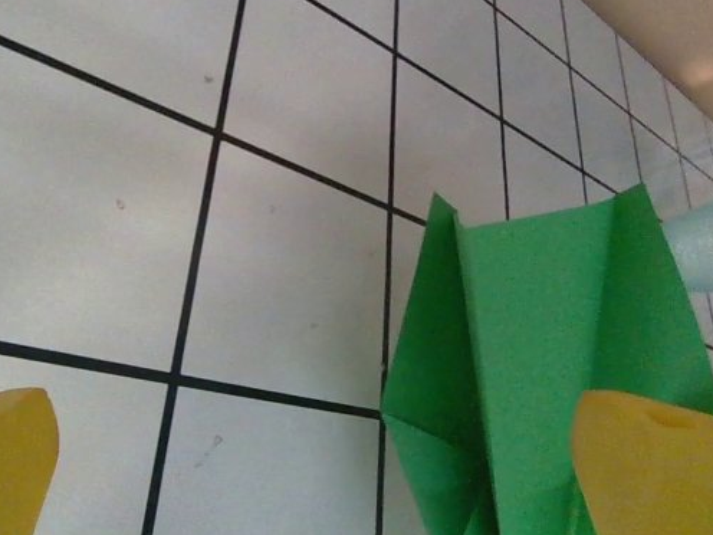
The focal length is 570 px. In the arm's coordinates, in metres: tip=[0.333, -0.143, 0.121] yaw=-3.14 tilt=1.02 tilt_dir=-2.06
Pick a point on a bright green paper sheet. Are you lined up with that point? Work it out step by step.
Bright green paper sheet: pixel (535, 311)
Going straight down, the gripper lands at: (89, 428)
Error right in the image ~ 0.117 m
Error up in the image ~ 0.039 m
Image right, in the arm's axes = (cos(yaw), sin(yaw)) = (cos(-3.14), sin(-3.14)) = (-1.000, -0.002)
Image up, in the arm's axes = (-sin(yaw), cos(yaw)) = (0.002, -1.000)
Move = error right * image right + error up * image up = 0.117 * (-1.000, -0.002) + 0.039 * (0.002, -1.000) = (-0.117, -0.039) m
New position = tip + move = (0.333, -0.143) + (-0.117, -0.039) = (0.216, -0.182) m
Length of the move = sqrt((-0.117)**2 + (-0.039)**2) = 0.123 m
Lined up (within 0.02 m)? 0.123 >= 0.02, so no
